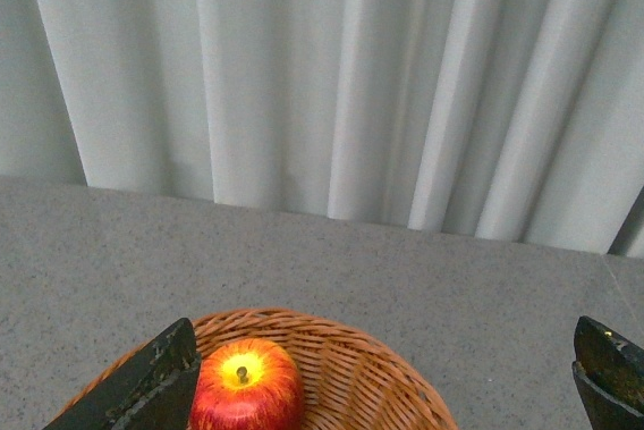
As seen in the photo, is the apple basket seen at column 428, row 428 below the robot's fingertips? yes
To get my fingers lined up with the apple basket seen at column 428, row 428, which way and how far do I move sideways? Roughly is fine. 5cm to the right
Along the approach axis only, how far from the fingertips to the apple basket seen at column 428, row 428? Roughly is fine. approximately 10cm
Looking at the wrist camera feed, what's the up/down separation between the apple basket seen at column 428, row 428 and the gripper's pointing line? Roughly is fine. 17cm down
